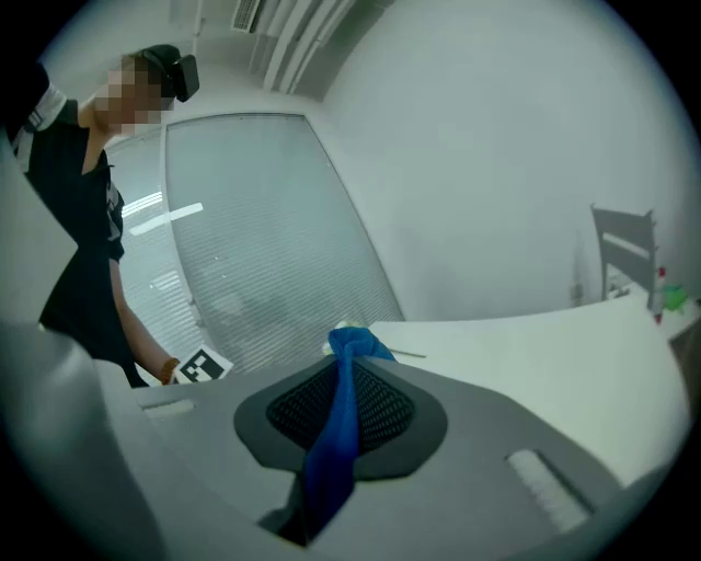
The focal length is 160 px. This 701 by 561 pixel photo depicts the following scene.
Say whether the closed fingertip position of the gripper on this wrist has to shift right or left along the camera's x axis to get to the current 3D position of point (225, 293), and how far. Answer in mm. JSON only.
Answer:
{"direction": "left", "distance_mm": 558}

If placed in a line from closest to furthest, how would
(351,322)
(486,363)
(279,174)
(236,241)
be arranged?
(486,363) < (351,322) < (236,241) < (279,174)

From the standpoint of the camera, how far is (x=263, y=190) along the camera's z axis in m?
0.835

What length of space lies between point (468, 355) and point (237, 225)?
3.358 feet

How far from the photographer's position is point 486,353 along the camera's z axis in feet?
0.831

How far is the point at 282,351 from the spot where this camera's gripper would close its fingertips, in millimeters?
769

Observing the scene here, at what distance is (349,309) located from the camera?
3.203 ft

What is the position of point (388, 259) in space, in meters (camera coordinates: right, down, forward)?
(0.280, -0.115, 1.152)

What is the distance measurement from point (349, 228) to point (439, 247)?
23.17 inches

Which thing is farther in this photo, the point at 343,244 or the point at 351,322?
the point at 343,244

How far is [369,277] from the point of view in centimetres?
110.2

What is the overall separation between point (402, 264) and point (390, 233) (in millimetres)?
224

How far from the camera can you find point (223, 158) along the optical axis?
0.728m

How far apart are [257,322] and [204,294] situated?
280 millimetres

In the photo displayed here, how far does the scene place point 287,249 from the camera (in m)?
0.852

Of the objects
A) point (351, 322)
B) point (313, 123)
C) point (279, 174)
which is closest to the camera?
point (351, 322)

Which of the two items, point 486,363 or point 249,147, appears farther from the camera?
point 249,147

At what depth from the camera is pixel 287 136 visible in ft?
3.230

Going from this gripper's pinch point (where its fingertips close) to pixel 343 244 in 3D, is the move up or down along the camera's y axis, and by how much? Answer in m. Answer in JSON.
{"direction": "up", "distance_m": 0.248}

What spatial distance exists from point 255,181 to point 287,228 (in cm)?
35.6

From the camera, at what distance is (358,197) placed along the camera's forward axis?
45.49 inches

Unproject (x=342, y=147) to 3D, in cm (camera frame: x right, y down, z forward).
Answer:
(-5.1, -99.7, 110.2)

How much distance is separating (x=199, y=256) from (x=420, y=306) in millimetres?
1320

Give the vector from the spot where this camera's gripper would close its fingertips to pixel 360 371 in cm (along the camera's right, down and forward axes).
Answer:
(1.5, 0.8, -1.1)

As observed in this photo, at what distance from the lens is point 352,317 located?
974 millimetres

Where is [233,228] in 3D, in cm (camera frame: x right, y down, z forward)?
(-57.9, -23.6, 72.1)

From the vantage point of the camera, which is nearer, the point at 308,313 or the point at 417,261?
the point at 308,313
